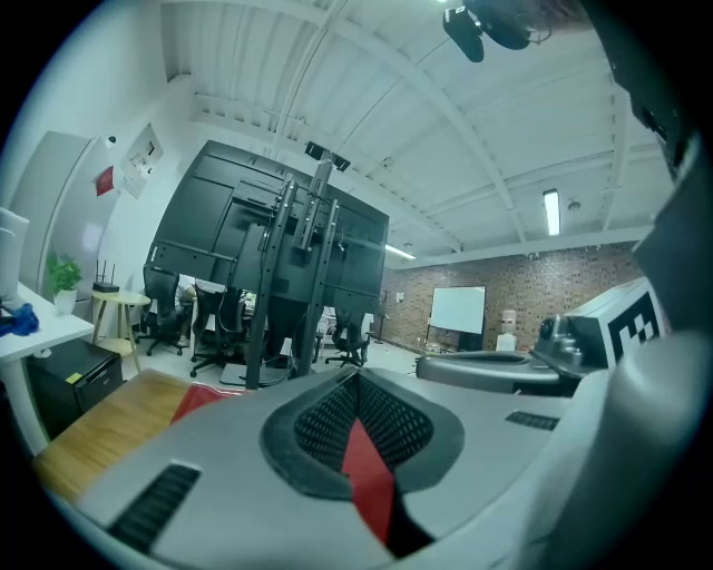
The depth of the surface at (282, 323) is 1.46 metres.
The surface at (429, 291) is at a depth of 4.82 metres.
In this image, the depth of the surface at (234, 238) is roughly 0.65 metres.
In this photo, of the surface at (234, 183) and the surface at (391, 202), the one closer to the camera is the surface at (234, 183).
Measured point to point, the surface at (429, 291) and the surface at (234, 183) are 5.05 metres apart.
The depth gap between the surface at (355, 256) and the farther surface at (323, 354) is 2.11 metres.
